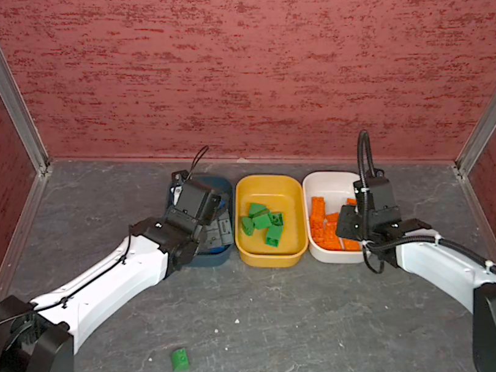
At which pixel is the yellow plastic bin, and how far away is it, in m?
(283, 195), 1.137 m
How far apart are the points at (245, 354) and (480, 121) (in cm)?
84.2
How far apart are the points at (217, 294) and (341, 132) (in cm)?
54.6
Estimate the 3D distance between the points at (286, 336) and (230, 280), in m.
0.18
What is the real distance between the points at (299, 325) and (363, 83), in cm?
58.7
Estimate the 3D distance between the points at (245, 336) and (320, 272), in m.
0.23
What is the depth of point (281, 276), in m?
1.01
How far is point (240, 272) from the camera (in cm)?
102.2
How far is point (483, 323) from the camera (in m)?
0.51
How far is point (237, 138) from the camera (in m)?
1.21
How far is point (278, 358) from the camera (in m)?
0.90
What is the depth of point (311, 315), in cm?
95.6
